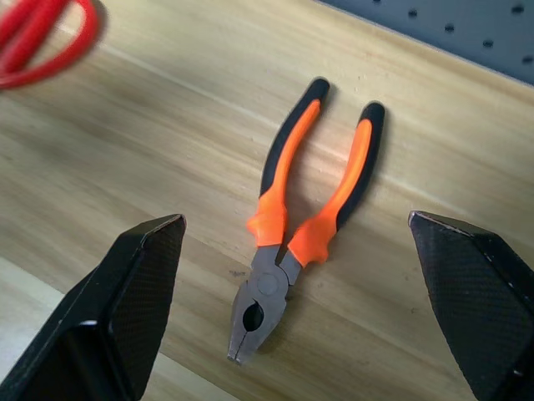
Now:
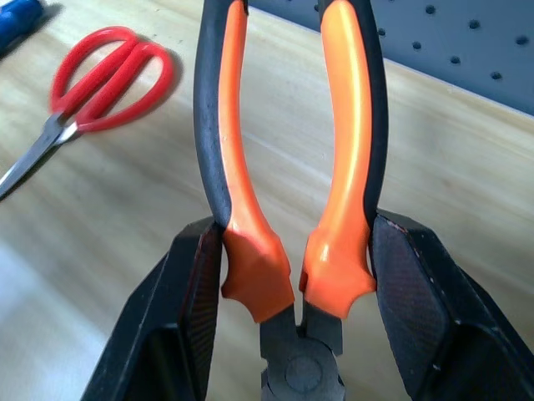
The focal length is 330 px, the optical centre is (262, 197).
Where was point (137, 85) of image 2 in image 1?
[56, 34]
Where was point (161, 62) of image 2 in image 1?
[80, 8]
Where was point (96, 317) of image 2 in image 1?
[48, 274]
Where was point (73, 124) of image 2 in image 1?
out of view
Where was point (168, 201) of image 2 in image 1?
[110, 154]
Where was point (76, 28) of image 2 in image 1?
out of view
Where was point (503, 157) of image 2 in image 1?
[418, 92]
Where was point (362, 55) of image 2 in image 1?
moved
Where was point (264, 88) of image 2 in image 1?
[196, 36]
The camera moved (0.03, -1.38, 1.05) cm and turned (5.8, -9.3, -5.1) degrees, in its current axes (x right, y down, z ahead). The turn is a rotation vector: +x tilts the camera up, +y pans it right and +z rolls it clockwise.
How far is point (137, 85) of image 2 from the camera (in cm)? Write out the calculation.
In image 1: (56, 34)
Lens distortion: small
Without the rotation = (56, 34) rotated by (-5.8, 9.3, 5.1) degrees = (143, 71)
Parallax in y = 71 − 85 = -14 px
Pixels from centre = 71 − 197 = -126 px
Depth = (focal length × move down − pixels from centre × move ahead) / parallax = (330 × (-1.38) − (-126) × 1.05) / (-14) = (-455.4 − (-132.3)) / (-14) = -323.1 / (-14) = 23.1 cm
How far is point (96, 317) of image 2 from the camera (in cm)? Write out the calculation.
In image 1: (48, 274)
Lens distortion: small
Without the rotation = (48, 274) rotated by (-5.8, 9.3, 5.1) degrees = (106, 286)
Parallax in y = 286 − 317 = -31 px
Pixels from centre = 286 − 197 = 89 px
Depth = (focal length × move down − pixels from centre × move ahead) / parallax = (330 × (-1.38) − 89 × 1.05) / (-31) = (-455.4 − 93.45) / (-31) = -548.85 / (-31) = 17.7 cm
